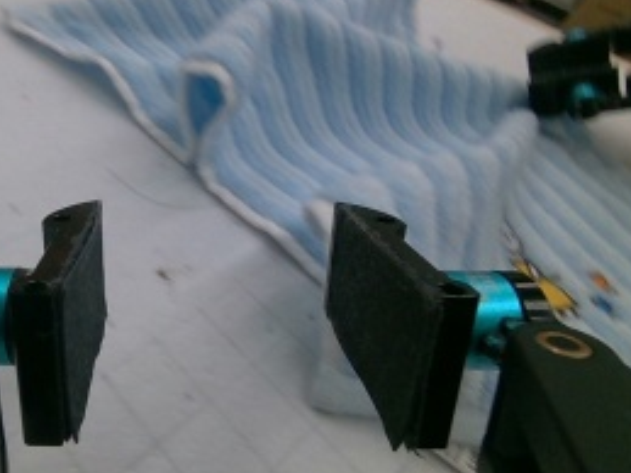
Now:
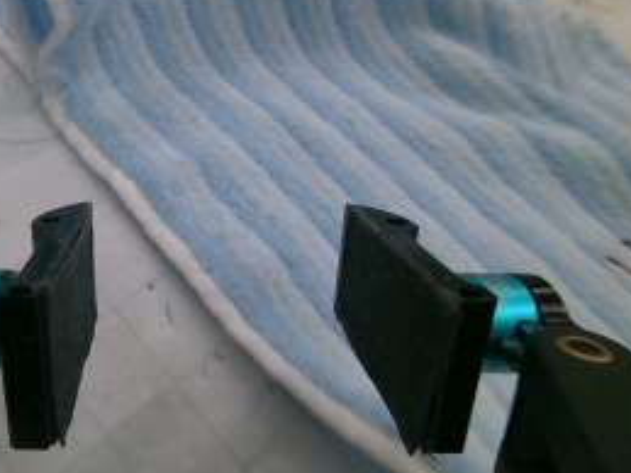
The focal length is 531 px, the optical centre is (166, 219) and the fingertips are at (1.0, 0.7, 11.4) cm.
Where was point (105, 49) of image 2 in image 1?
[237, 131]
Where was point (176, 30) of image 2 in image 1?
[281, 117]
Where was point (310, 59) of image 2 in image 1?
[371, 138]
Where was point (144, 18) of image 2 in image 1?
[259, 107]
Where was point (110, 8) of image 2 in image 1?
[241, 99]
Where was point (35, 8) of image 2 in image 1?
[195, 99]
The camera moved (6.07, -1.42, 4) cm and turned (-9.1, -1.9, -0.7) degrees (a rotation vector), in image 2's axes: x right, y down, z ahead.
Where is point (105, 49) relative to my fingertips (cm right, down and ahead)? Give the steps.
Match in image 1: (237, 131)
Lens distortion: small
With the camera's turn undone = (237, 131) rotated by (9.1, 1.9, 0.7) degrees = (260, 42)
Shift in x = 260 - 105 = 155 px
Pixels from centre = 260 - 166 = 94 px
Depth = (focal length × move right - pixels from centre × move ahead) / shift = (531 × 6.07 - 94 × 4) / 155 = (3223.17 - 376) / 155 = 2847.17 / 155 = 18.4 cm
Right of the camera = (x - centre x) × depth / focal length = (105 - 166) × 18.4 / 531 = -2.1 cm
Down from the camera = (y - centre y) × depth / focal length = (49 - 219) × 18.4 / 531 = -5.9 cm
From the fingertips = (right, down, depth) - fingertips = (-2.1, -5.9, 18.4) - (1.0, 0.7, 11.4) = (-3.1, -6.6, 7.0) cm
Would the fingertips close on that exact spot? no
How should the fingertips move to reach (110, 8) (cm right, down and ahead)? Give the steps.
Match in image 1: (241, 99)
Lens distortion: small
With the camera's turn undone = (241, 99) rotated by (9.1, 1.9, 0.7) degrees = (265, 6)
Shift in x = 265 - 110 = 155 px
Pixels from centre = 265 - 166 = 99 px
Depth = (focal length × move right - pixels from centre × move ahead) / shift = (531 × 6.07 - 99 × 4) / 155 = (3223.17 - 396) / 155 = 2827.17 / 155 = 18.2 cm
Right of the camera = (x - centre x) × depth / focal length = (110 - 166) × 18.2 / 531 = -1.9 cm
Down from the camera = (y - centre y) × depth / focal length = (8 - 219) × 18.2 / 531 = -7.2 cm
From the fingertips = (right, down, depth) - fingertips = (-1.9, -7.2, 18.2) - (1.0, 0.7, 11.4) = (-2.9, -7.9, 6.8) cm
Would the fingertips close on that exact spot? no
